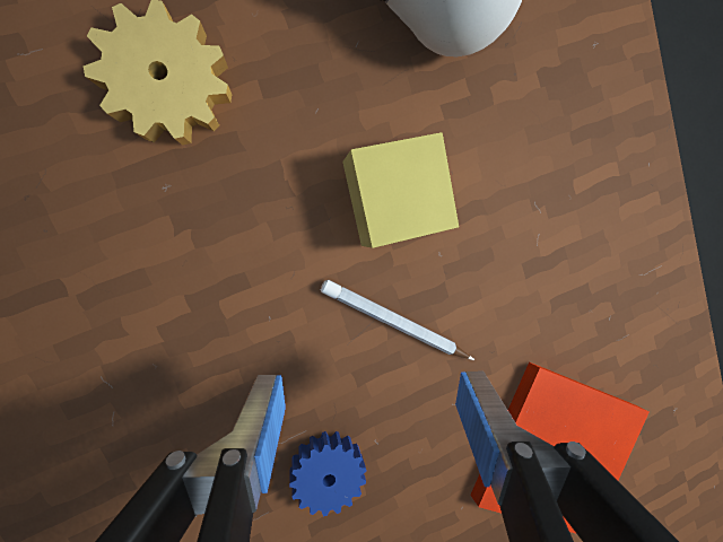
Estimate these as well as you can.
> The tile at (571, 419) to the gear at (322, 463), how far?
147 mm
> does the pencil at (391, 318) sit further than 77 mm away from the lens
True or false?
true
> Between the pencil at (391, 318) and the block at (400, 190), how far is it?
65 mm
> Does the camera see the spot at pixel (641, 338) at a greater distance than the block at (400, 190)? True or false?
true
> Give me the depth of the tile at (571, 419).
201 mm
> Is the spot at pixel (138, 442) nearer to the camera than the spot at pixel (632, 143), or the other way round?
the spot at pixel (138, 442)
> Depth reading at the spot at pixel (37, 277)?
148 mm
